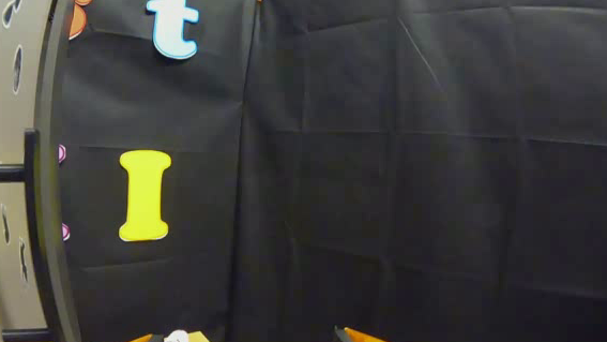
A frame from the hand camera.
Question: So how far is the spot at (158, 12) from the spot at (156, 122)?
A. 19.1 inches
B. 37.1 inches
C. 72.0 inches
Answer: A. 19.1 inches

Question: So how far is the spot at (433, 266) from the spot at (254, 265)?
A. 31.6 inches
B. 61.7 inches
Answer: A. 31.6 inches

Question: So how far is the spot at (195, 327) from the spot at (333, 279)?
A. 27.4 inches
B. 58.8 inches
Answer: A. 27.4 inches

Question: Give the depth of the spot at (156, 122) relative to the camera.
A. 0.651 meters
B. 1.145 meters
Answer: B. 1.145 meters

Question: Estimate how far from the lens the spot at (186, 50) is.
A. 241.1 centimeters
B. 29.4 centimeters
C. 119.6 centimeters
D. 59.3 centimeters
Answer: C. 119.6 centimeters

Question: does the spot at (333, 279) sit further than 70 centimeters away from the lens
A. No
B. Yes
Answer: B. Yes

